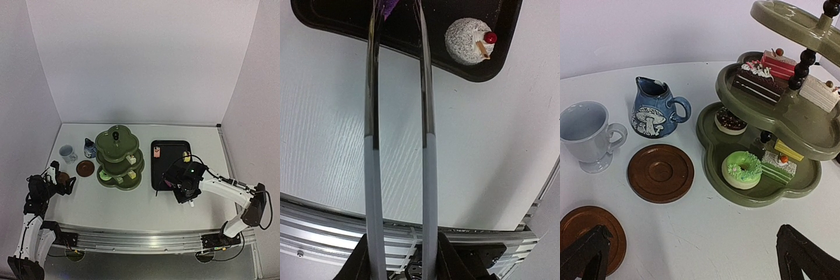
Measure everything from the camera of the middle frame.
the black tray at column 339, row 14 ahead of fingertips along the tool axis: 15.4 centimetres
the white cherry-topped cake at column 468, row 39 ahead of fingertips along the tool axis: 14.3 centimetres
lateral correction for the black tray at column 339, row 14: 6.6 centimetres to the left
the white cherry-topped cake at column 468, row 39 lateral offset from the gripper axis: 6.5 centimetres to the right
